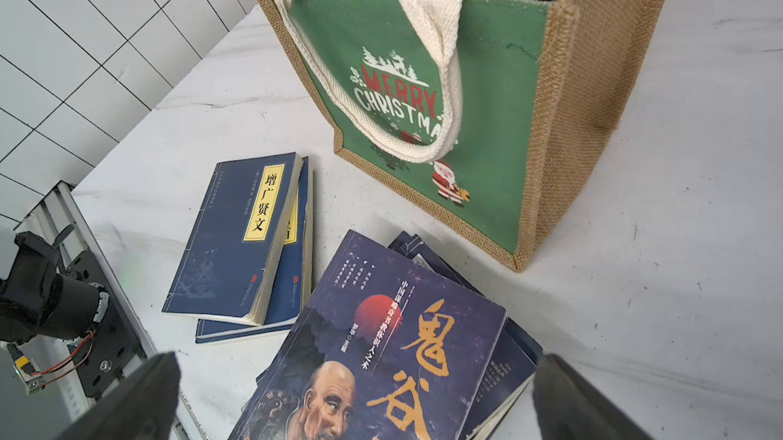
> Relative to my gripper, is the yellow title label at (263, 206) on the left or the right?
Left
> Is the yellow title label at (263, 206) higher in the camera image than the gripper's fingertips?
Yep
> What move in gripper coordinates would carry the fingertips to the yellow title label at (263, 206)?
4.3 inches to the left, 5.5 inches down, 11.6 inches forward
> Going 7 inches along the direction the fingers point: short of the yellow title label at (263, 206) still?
Yep
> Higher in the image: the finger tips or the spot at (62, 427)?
The finger tips
